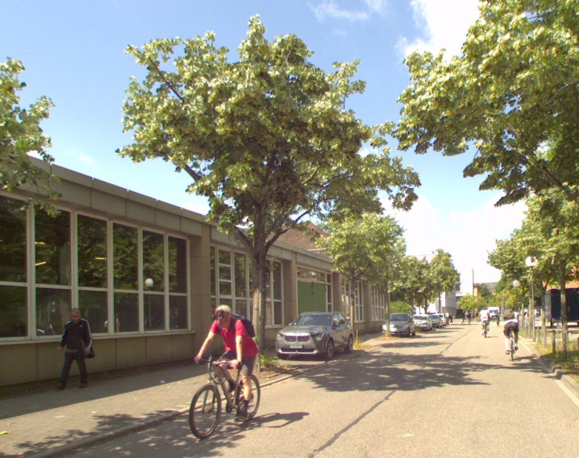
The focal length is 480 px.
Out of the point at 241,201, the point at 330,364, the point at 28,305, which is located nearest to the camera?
the point at 241,201

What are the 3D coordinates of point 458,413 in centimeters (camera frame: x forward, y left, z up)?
(676, -254, -271)

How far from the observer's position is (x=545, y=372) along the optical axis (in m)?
11.3

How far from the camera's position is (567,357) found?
43.1 feet

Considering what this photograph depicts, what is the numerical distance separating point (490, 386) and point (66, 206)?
10454 millimetres

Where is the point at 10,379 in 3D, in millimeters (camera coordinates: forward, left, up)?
(9891, 5710, -3063)

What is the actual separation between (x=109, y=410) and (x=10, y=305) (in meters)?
5.91

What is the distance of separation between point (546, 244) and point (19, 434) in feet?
56.6

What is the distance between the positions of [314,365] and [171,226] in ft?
19.6

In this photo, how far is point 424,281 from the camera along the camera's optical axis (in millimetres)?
45550

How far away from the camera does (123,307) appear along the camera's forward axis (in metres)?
14.6

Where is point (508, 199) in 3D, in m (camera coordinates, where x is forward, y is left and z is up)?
(13.45, -6.14, 0.79)

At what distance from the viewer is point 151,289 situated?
17563 millimetres

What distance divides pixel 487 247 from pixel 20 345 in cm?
3305

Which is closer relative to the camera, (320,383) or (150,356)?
(320,383)

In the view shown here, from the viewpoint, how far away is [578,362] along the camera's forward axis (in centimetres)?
1181

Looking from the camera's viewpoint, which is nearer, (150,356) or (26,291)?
(26,291)

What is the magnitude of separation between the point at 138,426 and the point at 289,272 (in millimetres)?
16579

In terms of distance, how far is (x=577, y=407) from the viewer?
702 centimetres

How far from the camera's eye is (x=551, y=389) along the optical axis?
878 cm

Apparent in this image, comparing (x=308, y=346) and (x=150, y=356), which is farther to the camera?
(x=308, y=346)

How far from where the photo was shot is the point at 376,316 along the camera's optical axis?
41414mm

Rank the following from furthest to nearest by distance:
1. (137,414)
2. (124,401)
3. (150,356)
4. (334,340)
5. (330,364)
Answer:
(334,340) > (330,364) > (150,356) > (124,401) > (137,414)
